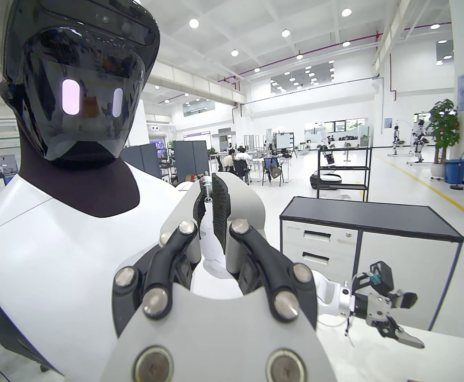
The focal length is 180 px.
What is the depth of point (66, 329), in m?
0.157
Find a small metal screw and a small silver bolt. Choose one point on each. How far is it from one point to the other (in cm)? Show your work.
Small metal screw: at (153, 365), depth ≈ 4.4 cm
Small silver bolt: at (124, 276), depth ≈ 6.9 cm
Difference in the image plane ≈ 2.4 cm
Depth difference = 6.9 − 4.4 = 2.5 cm
Distance = √(difference in the image plane² + depth difference²) = √(2.4² + 2.5²) = 3.5 cm
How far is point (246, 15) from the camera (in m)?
4.008
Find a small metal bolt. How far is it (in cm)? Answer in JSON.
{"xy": [155, 298], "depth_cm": 5.7}
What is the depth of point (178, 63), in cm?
564.0
